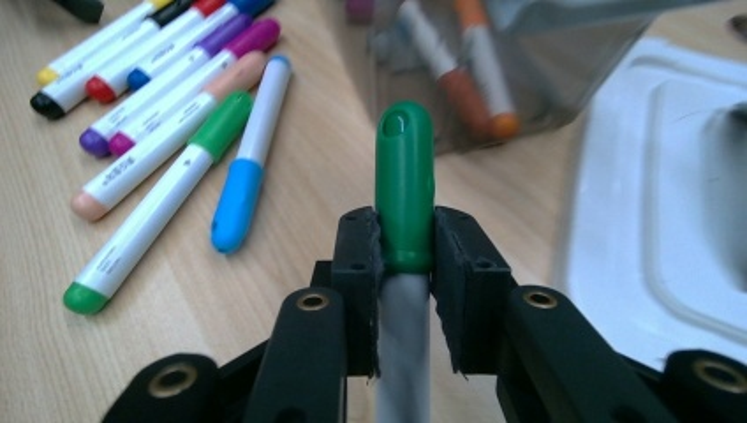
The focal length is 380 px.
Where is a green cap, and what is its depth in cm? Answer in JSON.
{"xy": [406, 177], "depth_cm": 10.3}
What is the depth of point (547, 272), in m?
0.178
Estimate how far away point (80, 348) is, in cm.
15.4
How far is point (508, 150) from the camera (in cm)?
21.8
